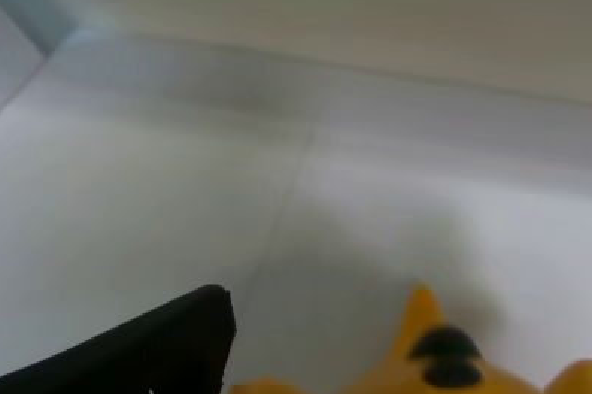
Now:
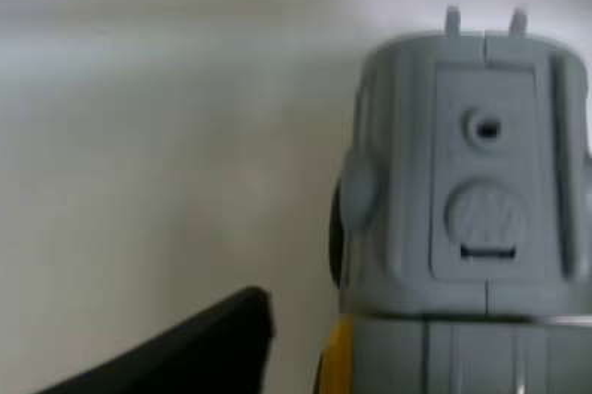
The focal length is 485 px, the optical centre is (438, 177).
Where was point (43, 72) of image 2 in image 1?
out of view
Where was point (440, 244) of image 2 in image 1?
out of view
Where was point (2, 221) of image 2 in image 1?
[587, 323]
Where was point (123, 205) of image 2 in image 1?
out of view
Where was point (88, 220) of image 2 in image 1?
out of view
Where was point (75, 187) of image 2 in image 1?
out of view
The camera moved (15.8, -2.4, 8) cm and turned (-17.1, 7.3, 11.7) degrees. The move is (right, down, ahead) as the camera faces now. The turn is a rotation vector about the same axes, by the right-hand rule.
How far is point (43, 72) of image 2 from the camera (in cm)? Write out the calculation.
Match in image 1: out of view, so can't triangulate
Depth by eye: about 14.4 cm
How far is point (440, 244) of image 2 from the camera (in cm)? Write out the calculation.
Match in image 1: out of view, so can't triangulate
Depth by eye: about 7.7 cm
